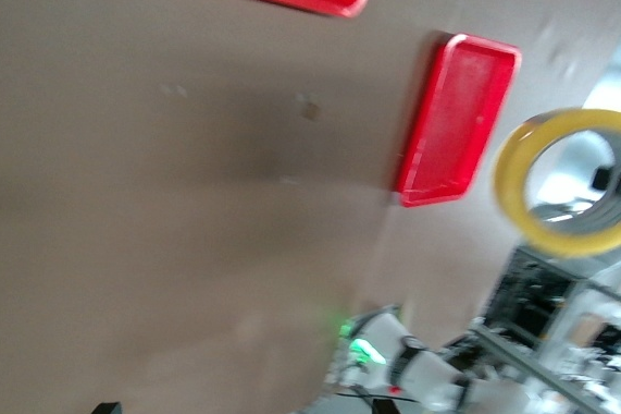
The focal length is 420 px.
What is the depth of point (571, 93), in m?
1.192
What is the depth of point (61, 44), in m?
0.426
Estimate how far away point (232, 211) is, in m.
0.662
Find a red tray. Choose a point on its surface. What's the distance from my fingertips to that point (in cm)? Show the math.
Where the fingertips would meet: at (249, 408), depth ≈ 16.4 cm
Red tray: at (474, 69), depth ≈ 86.9 cm
Forward = object depth − fingertip depth = 86.9 − 16.4 = 70.5 cm
Right of the fingertips ≈ 42.2 cm
Down from the fingertips ≈ -43.5 cm
Total distance = √(forward² + right² + down²) = √(70.5² + 42.2² + (-43.5)²) = 93.0 cm
